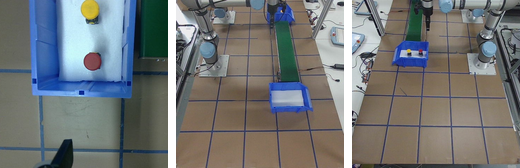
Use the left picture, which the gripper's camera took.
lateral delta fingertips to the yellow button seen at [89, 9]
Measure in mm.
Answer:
Left 52 millimeters.
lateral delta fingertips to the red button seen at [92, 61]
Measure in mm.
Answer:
Left 47 millimeters.
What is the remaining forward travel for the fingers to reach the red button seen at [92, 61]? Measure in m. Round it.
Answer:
0.19 meters.
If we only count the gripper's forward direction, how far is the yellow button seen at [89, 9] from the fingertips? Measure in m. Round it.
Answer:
0.19 meters.
